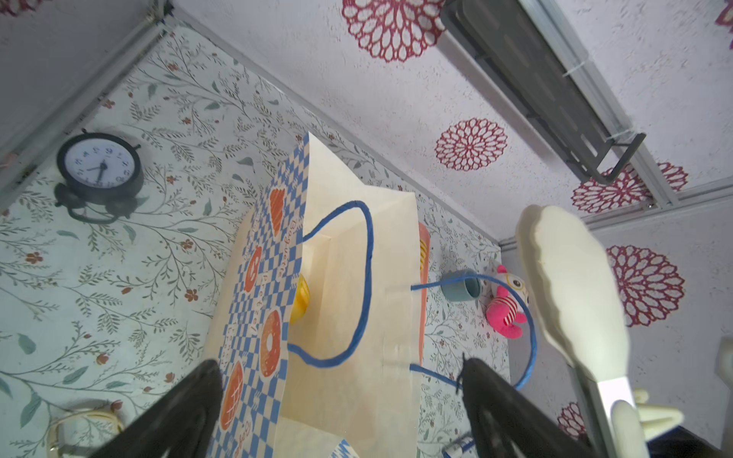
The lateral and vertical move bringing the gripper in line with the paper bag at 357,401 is 17 mm to the right and 197 mm down.
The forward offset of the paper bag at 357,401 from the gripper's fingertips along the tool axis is 109 mm.
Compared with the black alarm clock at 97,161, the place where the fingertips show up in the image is lower.
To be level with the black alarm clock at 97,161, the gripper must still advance 298 mm.
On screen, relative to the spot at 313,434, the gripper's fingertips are higher.
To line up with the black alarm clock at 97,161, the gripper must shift left.
